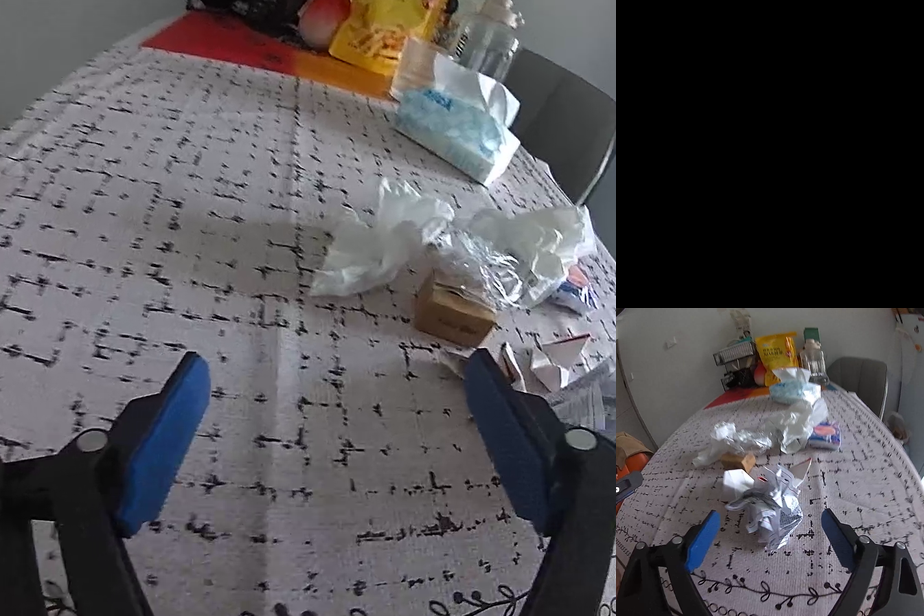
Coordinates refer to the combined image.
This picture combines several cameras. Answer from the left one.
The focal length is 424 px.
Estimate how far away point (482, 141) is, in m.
0.457
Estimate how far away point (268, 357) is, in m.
0.206
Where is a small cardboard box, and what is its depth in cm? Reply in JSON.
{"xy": [453, 312], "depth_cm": 24.2}
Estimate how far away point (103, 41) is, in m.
0.875
